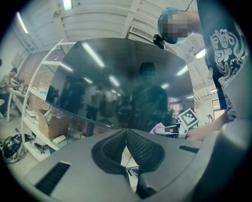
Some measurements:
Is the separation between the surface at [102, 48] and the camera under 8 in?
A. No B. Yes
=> A.
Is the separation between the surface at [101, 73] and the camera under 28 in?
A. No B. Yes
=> B.
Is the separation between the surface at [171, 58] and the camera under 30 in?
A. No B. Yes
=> B.
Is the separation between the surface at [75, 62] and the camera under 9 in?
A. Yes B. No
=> B.
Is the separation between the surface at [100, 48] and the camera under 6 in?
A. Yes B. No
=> B.
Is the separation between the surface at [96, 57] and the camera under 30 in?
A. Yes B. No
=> A.
